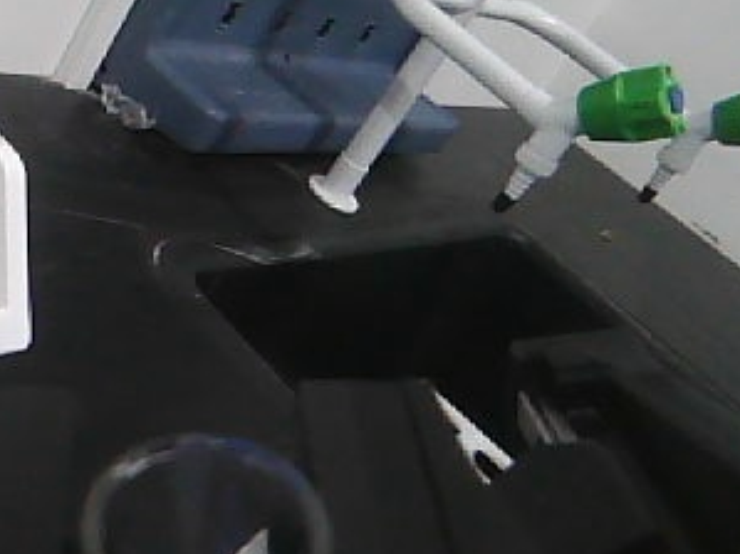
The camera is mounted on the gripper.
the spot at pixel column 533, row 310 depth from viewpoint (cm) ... 109.7
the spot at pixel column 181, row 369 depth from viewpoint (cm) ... 63.9
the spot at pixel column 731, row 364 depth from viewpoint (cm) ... 113.3
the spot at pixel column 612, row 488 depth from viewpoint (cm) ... 26.1
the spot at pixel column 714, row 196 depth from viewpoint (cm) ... 141.1
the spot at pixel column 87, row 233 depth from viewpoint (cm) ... 69.2
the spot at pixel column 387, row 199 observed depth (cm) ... 100.9
